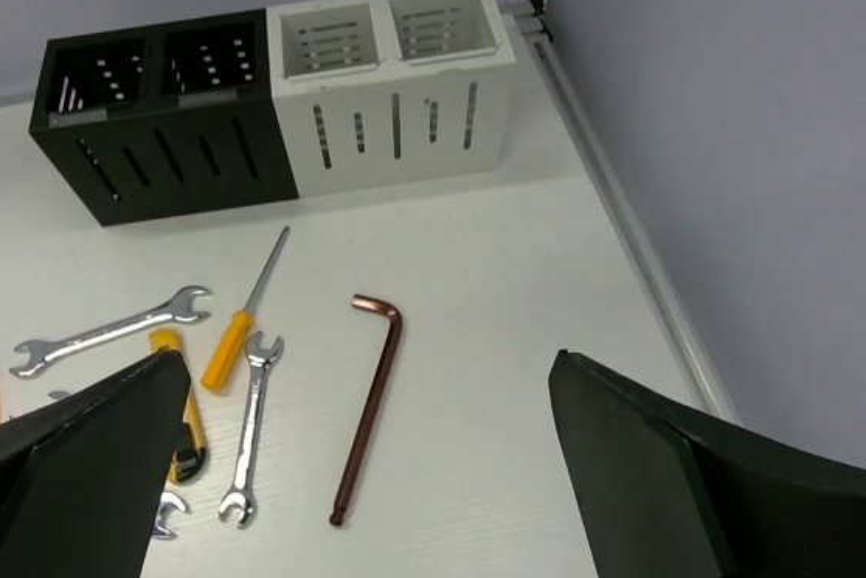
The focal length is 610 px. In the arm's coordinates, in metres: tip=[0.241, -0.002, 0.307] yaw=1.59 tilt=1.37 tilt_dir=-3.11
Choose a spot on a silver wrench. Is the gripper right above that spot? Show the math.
Silver wrench: pixel (239, 497)
Going straight down, the gripper lands at: (400, 534)
Gap right in the image ≈ -0.114 m
Gap up in the image ≈ 0.024 m
Image right, in the arm's axes = (cos(yaw), sin(yaw)) = (cos(1.59), sin(1.59)) = (-0.019, 1.000)
Image up, in the arm's axes = (-sin(yaw), cos(yaw)) = (-1.000, -0.019)
Move = gap right · image right + gap up · image up = -0.114 · (-0.019, 1.000) + 0.024 · (-1.000, -0.019) = (-0.022, -0.114) m
New position = tip + move = (0.241, -0.002) + (-0.022, -0.114) = (0.219, -0.116) m
Length of the move = √((-0.022)² + (-0.114)²) = 0.116 m
Lined up (within 0.02 m)? 0.116 ≥ 0.02, so no
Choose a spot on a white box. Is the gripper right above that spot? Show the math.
White box: pixel (391, 80)
Going straight down, the gripper lands at: (400, 534)
Gap right in the image ≈ 0.007 m
Gap up in the image ≈ 0.303 m
Image right, in the arm's axes = (cos(yaw), sin(yaw)) = (cos(1.59), sin(1.59)) = (-0.019, 1.000)
Image up, in the arm's axes = (-sin(yaw), cos(yaw)) = (-1.000, -0.019)
Move = gap right · image right + gap up · image up = 0.007 · (-0.019, 1.000) + 0.303 · (-1.000, -0.019) = (-0.303, 0.001) m
New position = tip + move = (0.241, -0.002) + (-0.303, 0.001) = (-0.062, -0.001) m
Length of the move = √((-0.303)² + 0.001²) = 0.303 m
Lined up (within 0.02 m)? 0.303 ≥ 0.02, so no
